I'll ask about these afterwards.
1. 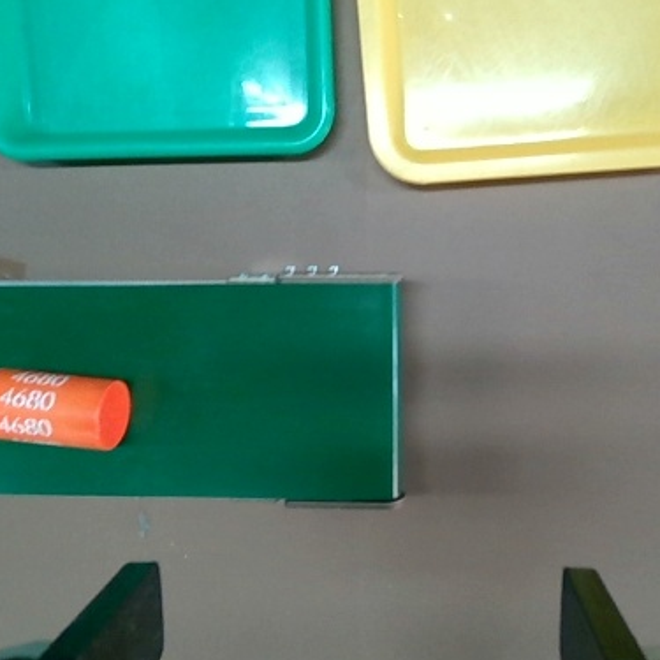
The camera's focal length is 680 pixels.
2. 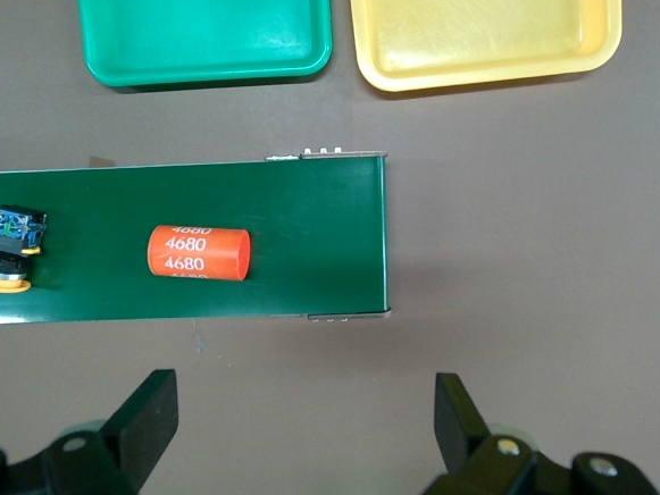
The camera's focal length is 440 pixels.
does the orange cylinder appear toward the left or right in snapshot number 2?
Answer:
left
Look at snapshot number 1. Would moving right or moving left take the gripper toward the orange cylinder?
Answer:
left
